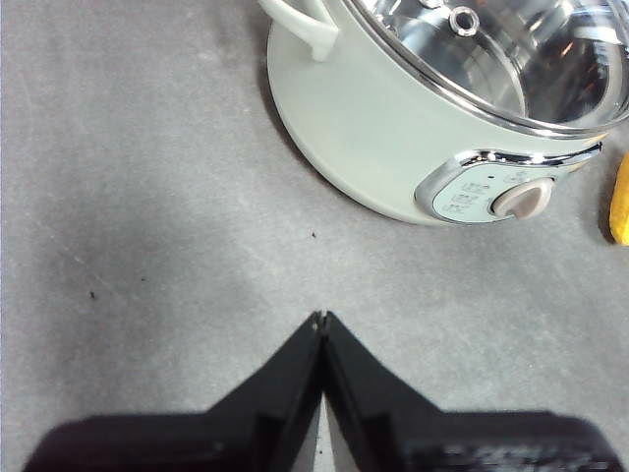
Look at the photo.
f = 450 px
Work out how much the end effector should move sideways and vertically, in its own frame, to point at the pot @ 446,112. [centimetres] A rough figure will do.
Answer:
right by 6, then up by 5
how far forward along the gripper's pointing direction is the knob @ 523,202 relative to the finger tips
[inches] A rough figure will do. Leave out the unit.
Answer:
6
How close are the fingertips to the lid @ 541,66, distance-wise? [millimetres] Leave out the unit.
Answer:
356
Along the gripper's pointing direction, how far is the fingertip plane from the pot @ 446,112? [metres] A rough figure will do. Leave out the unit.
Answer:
0.12
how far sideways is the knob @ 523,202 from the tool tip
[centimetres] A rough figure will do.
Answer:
right by 13
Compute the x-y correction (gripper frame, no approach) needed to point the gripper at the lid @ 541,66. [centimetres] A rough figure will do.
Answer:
right by 19, then up by 7
